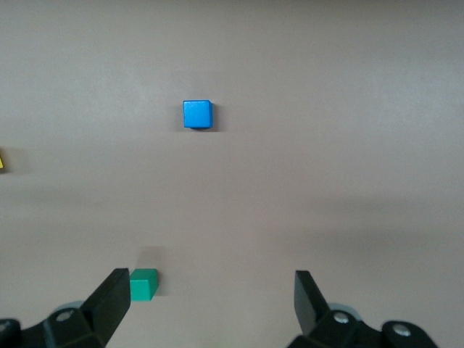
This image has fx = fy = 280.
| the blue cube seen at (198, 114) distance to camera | 52.1 centimeters |
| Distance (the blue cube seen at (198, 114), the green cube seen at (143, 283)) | 36.2 centimeters |
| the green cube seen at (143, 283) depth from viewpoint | 57.8 centimeters |
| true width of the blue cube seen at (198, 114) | 5.6 centimeters |
